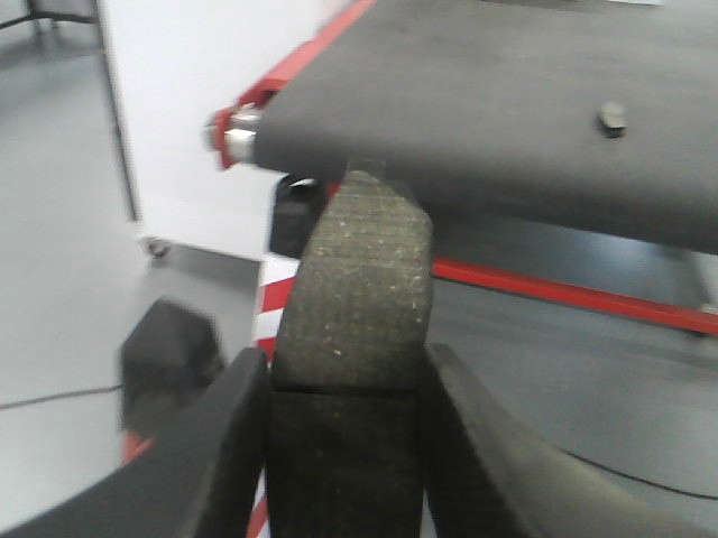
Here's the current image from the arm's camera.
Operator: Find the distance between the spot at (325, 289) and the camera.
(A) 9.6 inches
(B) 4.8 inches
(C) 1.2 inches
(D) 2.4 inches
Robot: B
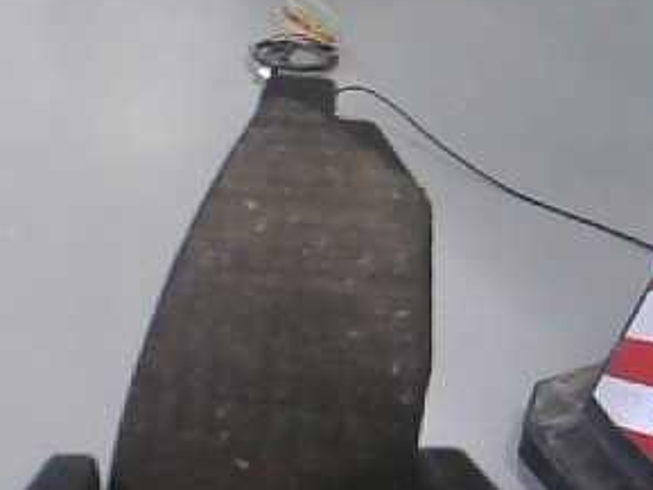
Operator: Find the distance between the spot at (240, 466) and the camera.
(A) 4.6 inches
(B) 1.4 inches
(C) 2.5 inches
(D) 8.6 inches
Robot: A
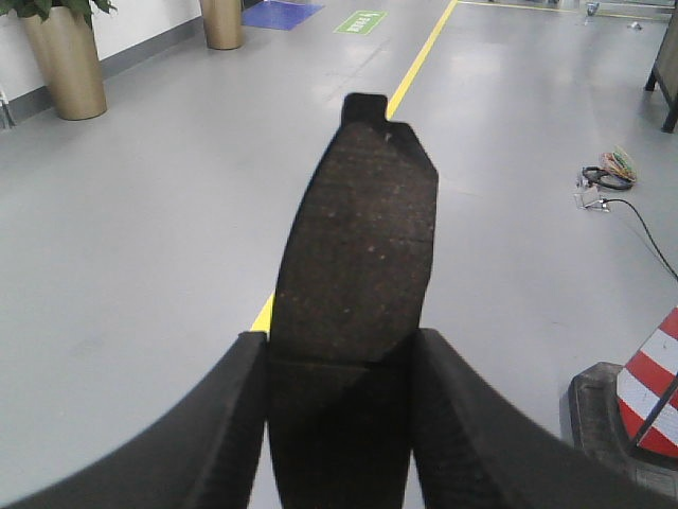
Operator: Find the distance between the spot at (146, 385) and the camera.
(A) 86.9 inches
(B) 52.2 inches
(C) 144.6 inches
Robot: B
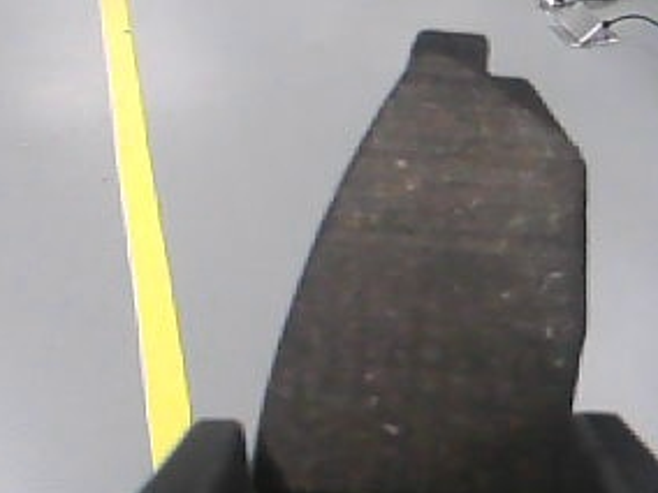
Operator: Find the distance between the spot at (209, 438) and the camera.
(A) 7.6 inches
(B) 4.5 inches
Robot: B
